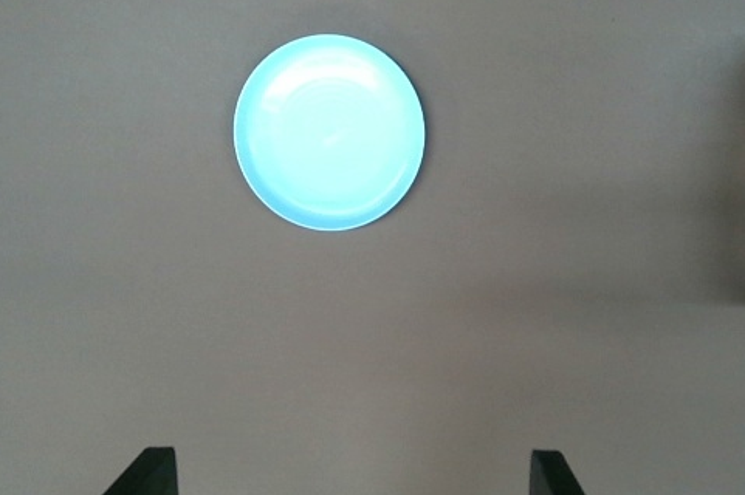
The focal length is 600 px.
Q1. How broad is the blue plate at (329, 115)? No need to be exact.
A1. 18 cm

